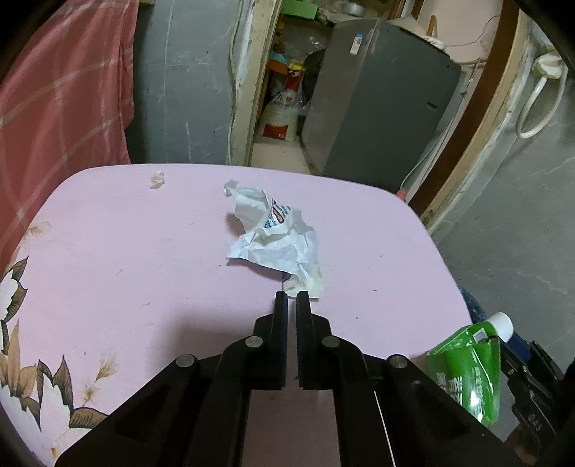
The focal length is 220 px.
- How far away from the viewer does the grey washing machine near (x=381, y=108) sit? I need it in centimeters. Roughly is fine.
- It's roughly 71 cm from the lens.
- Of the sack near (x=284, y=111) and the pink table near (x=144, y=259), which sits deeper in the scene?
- The more distant is the sack.
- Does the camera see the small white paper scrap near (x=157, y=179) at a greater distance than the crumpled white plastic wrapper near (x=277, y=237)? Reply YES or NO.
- YES.
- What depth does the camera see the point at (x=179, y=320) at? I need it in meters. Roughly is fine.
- Roughly 0.11 m from the viewpoint.
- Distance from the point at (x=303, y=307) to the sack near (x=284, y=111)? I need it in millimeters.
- That's roughly 1336 mm.
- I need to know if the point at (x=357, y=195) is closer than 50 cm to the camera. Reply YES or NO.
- YES.
